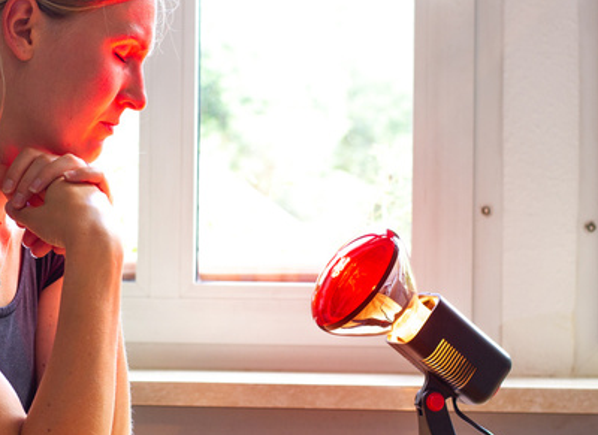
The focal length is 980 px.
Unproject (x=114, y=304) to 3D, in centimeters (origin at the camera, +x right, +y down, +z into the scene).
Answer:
(-20, 9, 105)

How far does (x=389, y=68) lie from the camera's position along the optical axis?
2.11 meters

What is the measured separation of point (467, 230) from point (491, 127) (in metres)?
0.22

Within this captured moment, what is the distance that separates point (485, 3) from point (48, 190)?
1242 mm

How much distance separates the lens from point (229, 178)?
2123mm

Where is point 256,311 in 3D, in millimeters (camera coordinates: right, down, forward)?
(-90, 200, 2083)

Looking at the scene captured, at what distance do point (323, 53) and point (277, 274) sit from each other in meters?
0.48

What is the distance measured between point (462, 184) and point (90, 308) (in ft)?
3.92

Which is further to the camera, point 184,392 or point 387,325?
point 184,392

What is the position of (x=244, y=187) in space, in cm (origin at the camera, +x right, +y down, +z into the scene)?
(-12, -6, 212)

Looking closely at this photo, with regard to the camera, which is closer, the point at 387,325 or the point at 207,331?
the point at 387,325

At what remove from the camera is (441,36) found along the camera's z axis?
2.07 metres

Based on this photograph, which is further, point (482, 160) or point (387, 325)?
point (482, 160)

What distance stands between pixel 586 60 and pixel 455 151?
1.04ft

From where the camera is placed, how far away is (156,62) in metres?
2.13

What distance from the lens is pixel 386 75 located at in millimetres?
2108

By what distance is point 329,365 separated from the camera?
2069mm

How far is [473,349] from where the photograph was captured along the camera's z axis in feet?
3.71

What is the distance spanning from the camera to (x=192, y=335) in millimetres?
2096

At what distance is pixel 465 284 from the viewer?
205 centimetres

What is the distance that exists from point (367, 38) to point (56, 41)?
106 cm
